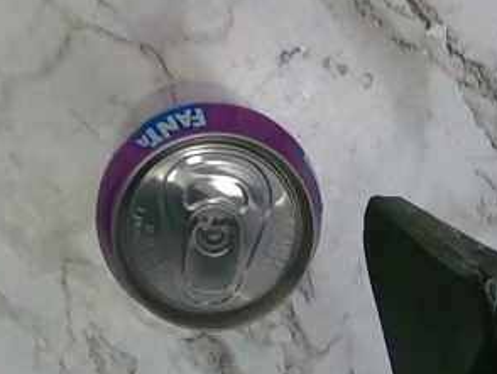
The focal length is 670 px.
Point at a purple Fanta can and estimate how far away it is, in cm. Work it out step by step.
Position in the image: (207, 198)
Edges: (150, 309), (264, 117)
Size in pixels = √((264 - 150)² + (309 - 117)²) = 223 px
Real size ≈ 6.0 cm
Distance from the camera = focal length × real size / size in pixels = 670 × 6.0 / 223 = 18.0 cm
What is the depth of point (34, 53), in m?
0.28
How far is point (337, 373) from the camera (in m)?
0.31
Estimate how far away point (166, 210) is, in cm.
17.4
